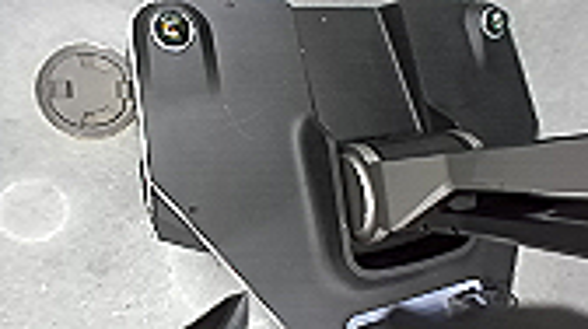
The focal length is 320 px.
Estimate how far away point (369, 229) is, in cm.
35.0
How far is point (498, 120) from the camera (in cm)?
53.3
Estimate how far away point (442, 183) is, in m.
0.222
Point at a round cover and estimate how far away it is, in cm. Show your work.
Pixel: (85, 89)
Endpoints: (84, 43), (84, 134)
Span in pixels = 134 - 43 = 91 px
Physical span: about 18.2 cm
Depth = focal length * physical span / span in pixels = 320 * 18.2 / 91 = 64.0 cm
